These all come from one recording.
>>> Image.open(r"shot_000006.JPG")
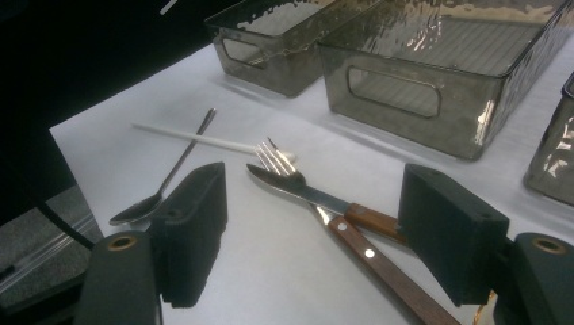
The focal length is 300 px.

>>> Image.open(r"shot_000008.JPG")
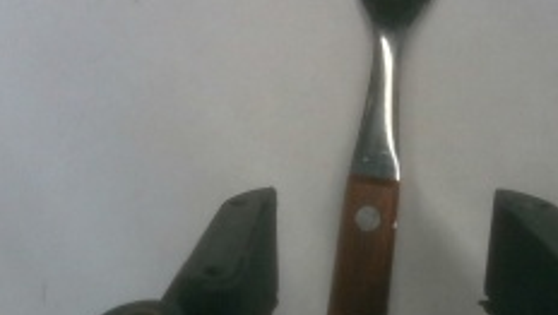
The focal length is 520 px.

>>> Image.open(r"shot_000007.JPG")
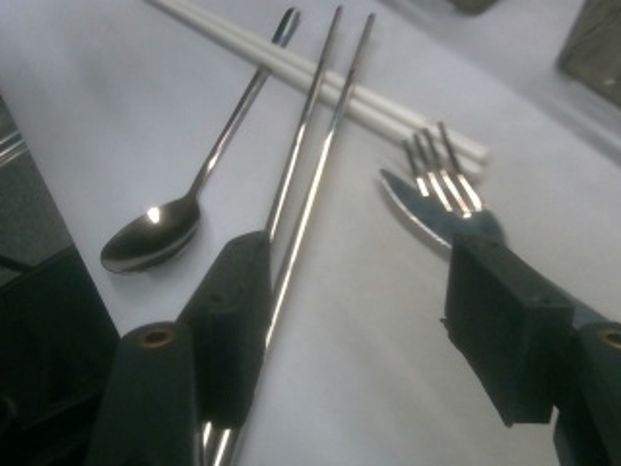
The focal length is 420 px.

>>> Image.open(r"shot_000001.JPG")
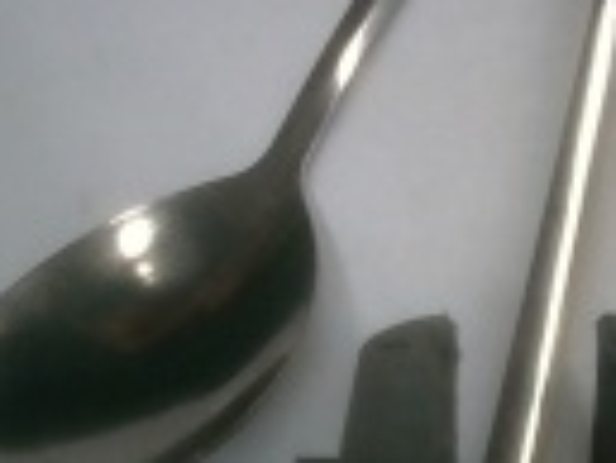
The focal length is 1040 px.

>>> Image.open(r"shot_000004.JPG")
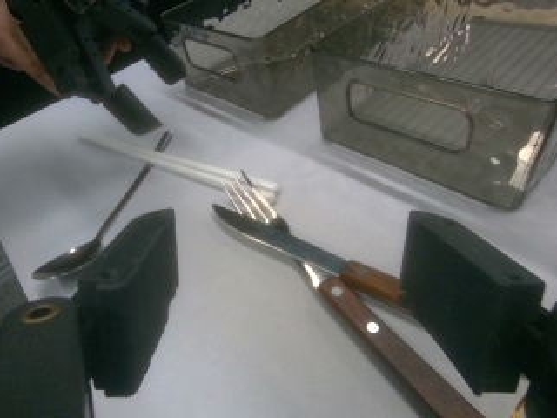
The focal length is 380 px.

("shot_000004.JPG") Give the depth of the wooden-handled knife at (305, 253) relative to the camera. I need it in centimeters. Roughly 22.8 cm.
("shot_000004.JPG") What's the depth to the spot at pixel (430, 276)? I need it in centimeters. Roughly 9.0 cm.
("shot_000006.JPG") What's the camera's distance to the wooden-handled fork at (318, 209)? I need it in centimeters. Roughly 22.8 cm.
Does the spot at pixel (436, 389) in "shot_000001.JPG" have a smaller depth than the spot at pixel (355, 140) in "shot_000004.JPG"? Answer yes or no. Yes.
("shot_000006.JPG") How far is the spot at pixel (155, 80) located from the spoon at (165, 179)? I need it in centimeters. Roughly 25.2 cm.
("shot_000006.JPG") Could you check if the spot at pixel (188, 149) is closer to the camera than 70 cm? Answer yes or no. Yes.
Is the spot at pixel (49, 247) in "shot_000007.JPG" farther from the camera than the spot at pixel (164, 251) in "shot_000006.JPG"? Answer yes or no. Yes.
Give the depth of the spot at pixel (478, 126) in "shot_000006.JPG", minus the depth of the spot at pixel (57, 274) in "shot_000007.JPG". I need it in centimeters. -12.8 cm.
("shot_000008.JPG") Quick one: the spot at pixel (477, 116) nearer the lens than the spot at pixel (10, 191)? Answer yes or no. Yes.
